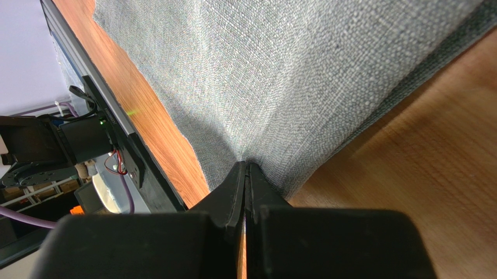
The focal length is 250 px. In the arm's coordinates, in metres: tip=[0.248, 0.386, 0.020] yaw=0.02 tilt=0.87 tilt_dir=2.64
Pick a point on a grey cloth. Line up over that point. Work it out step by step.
Grey cloth: at (275, 74)
Going straight down, the gripper lands at: (252, 162)
Offset right in the image ≈ 0.017 m
Offset up in the image ≈ 0.058 m
Image right, in the arm's axes = (cos(yaw), sin(yaw)) = (cos(0.02), sin(0.02)) = (1.000, 0.020)
Image up, in the arm's axes = (-sin(yaw), cos(yaw)) = (-0.020, 1.000)
Move = offset right × image right + offset up × image up = 0.017 × (1.000, 0.020) + 0.058 × (-0.020, 1.000) = (0.016, 0.058) m
Goal = tip + move = (0.248, 0.386) + (0.016, 0.058) = (0.264, 0.444) m
Length of the move = √(0.016² + 0.058²) = 0.060 m
Lined up already (within 0.02 m)? 0.060 ≥ 0.02, so no
